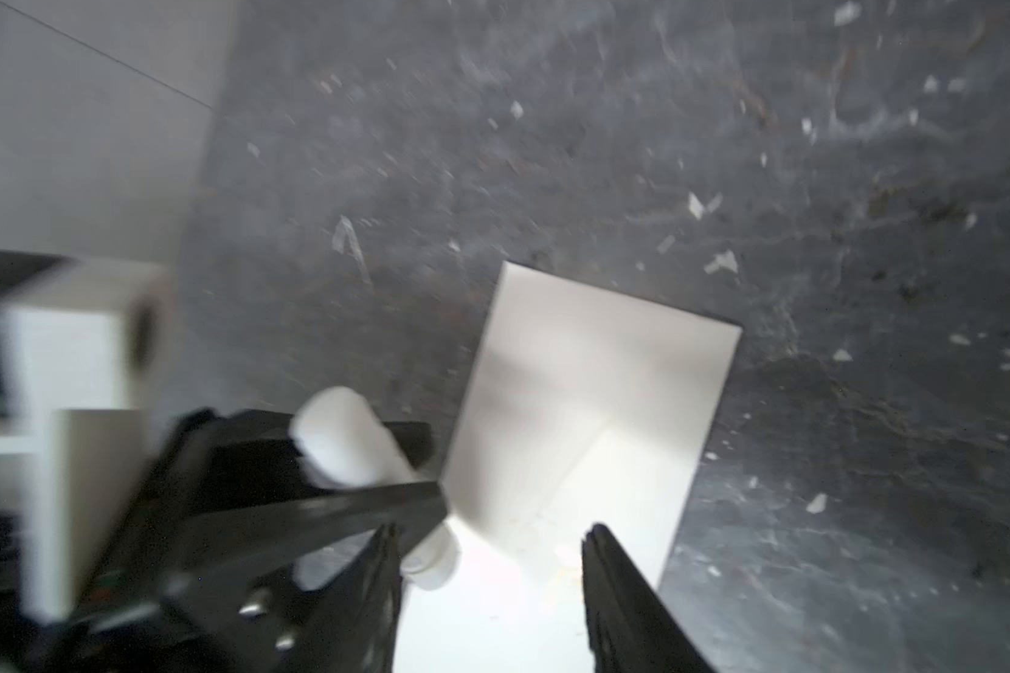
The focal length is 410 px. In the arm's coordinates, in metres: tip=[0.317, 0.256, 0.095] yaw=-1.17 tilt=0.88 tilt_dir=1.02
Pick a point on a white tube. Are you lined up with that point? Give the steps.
White tube: pixel (346, 442)
Where the gripper would land, going straight down: (615, 480)
Error right in the picture ≈ -0.059 m
Error up in the picture ≈ 0.018 m
Picture right, in the arm's axes = (cos(yaw), sin(yaw)) = (cos(-1.17), sin(-1.17)) = (0.390, -0.921)
Picture up, in the arm's axes = (-sin(yaw), cos(yaw)) = (0.921, 0.390)
Move = error right × picture right + error up × picture up = -0.059 × (0.390, -0.921) + 0.018 × (0.921, 0.390) = (-0.006, 0.061) m
New position = tip + move = (0.317, 0.256) + (-0.006, 0.061) = (0.311, 0.317) m
Distance to move = √((-0.006)² + 0.061²) = 0.061 m
Lined up (within 0.02 m)? 0.061 ≥ 0.02, so no
